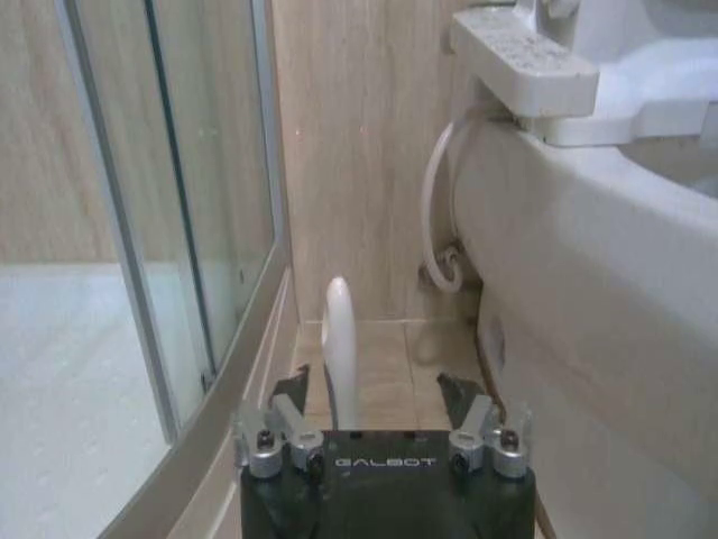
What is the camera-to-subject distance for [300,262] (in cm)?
80.3

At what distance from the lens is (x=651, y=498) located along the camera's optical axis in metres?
0.326

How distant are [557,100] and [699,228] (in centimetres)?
11.4

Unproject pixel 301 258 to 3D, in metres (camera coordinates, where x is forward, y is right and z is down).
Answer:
(0.801, -0.130, -0.027)

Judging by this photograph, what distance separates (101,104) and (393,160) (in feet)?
1.688

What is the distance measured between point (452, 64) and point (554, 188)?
40.9cm

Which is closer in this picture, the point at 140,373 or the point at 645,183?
the point at 645,183

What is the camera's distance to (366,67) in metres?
0.695

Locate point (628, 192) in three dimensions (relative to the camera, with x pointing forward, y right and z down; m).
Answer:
(0.287, 0.215, -0.050)

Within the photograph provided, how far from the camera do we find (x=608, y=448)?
36.9 cm

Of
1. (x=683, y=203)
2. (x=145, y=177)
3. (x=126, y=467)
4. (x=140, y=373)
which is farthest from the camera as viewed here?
(x=140, y=373)

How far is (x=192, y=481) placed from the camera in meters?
0.453

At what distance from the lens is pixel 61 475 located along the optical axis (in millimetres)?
511

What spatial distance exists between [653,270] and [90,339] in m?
0.830

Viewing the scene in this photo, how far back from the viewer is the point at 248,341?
60.5 centimetres

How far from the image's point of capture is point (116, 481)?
50.3cm

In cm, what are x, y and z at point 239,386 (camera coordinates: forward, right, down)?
(57.4, -19.1, 13.2)

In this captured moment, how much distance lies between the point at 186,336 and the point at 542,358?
47.4 centimetres

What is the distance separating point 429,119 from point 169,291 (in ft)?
1.709

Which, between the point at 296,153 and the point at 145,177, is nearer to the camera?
the point at 145,177

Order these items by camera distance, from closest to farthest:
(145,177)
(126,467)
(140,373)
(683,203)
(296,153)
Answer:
(683,203) → (145,177) → (126,467) → (140,373) → (296,153)

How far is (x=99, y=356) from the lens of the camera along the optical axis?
0.645 metres

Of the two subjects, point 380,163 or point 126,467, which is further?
point 380,163
